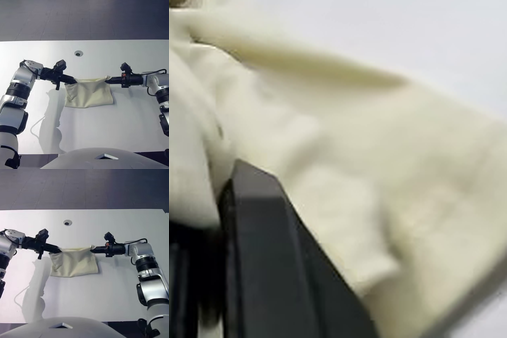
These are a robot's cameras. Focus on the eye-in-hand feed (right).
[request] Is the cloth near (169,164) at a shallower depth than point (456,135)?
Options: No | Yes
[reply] Yes
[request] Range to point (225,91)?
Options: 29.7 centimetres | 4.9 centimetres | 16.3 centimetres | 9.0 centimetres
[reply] 16.3 centimetres
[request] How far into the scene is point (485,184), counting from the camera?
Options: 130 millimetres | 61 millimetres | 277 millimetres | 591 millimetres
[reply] 130 millimetres
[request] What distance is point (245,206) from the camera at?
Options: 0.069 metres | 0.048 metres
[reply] 0.069 metres
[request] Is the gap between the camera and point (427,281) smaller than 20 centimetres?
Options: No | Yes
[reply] Yes
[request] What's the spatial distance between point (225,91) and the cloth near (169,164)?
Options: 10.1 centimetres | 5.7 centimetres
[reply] 10.1 centimetres
